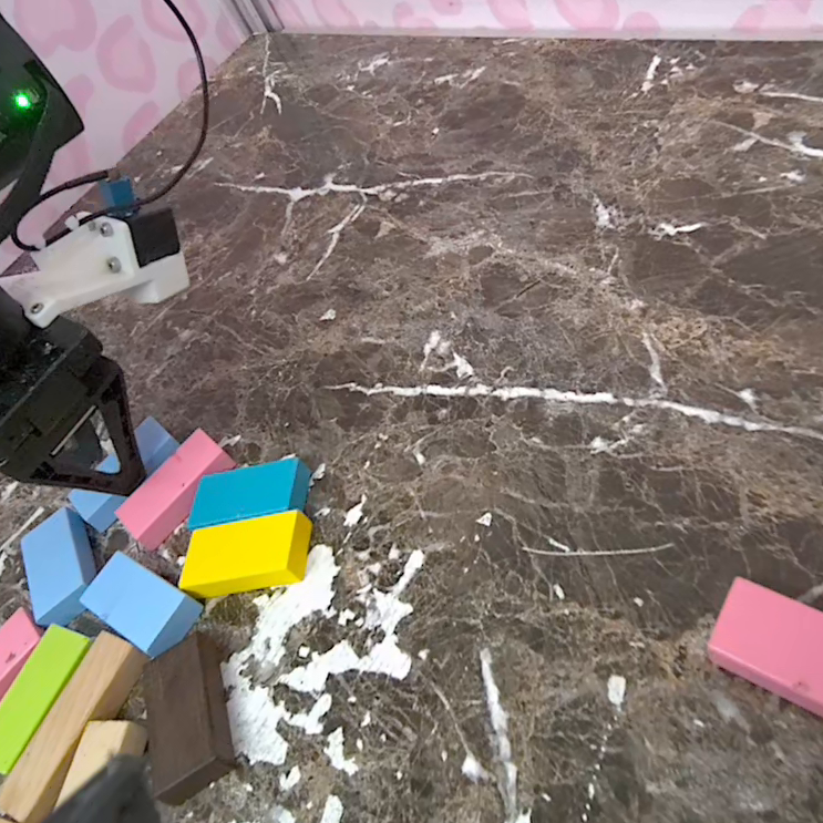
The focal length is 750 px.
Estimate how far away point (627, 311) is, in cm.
40.0
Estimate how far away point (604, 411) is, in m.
0.365
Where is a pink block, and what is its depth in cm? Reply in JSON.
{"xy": [789, 646], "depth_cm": 26.2}
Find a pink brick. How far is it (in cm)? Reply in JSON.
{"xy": [154, 513], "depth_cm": 40.0}
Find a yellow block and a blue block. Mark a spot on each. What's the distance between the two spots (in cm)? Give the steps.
Yellow block: pixel (249, 554), depth ≈ 36.1 cm
Blue block: pixel (265, 490), depth ≈ 38.3 cm
Offset across the image ≈ 2.6 cm
Depth offset = 38.3 − 36.1 = 2.2 cm
Straight-line distance = √(offset across the image² + depth offset²) = √(2.6² + 2.2²) = 3.4 cm
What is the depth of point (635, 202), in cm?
44.9
